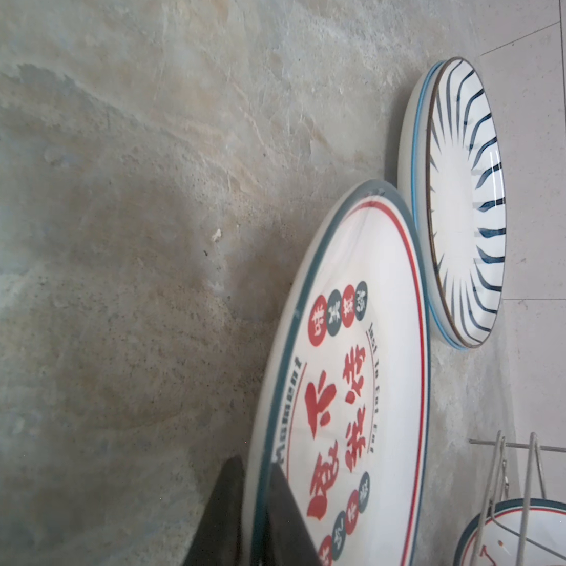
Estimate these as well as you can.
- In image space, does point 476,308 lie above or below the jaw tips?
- above
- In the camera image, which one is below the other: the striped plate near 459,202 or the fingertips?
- the fingertips
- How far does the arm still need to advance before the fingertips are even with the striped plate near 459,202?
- around 21.8 centimeters
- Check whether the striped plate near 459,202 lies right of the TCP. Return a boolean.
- true
